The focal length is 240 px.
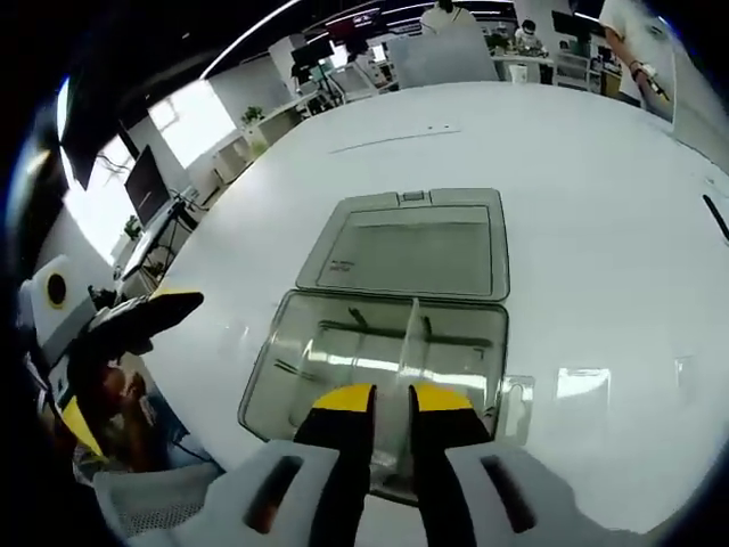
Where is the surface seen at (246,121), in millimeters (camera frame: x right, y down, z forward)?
(-2398, -2747, 3015)

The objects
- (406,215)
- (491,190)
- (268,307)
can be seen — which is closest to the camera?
(491,190)

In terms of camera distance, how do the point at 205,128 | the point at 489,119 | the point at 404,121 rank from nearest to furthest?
the point at 489,119, the point at 404,121, the point at 205,128

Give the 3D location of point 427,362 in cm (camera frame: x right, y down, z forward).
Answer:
(3.1, 6.1, 16.5)

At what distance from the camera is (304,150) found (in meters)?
0.58

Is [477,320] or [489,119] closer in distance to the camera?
[477,320]

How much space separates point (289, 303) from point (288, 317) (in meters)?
0.01

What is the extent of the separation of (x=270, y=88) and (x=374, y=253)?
631.2cm

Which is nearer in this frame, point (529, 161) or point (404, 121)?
point (529, 161)

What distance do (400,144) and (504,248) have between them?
13.32 inches

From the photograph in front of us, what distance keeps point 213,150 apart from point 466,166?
506.3 cm

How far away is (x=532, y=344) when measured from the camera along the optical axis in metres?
0.14

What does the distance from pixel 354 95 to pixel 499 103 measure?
1.97 m

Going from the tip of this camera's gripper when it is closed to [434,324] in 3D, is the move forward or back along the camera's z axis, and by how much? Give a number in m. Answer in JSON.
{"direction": "forward", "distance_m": 0.035}

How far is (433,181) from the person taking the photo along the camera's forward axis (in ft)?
0.96

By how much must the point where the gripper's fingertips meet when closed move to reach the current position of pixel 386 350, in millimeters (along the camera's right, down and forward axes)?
(-9, 0, 53)

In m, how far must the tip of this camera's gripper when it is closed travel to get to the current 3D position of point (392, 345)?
0.05

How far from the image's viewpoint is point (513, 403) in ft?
0.31

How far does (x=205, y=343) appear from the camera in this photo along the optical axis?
255mm

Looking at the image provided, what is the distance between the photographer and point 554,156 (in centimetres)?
25.9

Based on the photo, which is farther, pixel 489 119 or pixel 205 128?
pixel 205 128

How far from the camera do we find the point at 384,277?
0.19 meters

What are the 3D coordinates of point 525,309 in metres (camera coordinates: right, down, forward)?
(0.109, 0.024, 0.162)

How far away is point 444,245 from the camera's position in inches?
7.84

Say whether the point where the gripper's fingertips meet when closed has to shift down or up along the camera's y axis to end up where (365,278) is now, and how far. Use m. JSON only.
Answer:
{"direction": "up", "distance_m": 0.056}

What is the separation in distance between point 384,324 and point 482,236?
10.7 centimetres

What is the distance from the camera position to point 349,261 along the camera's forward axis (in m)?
0.21
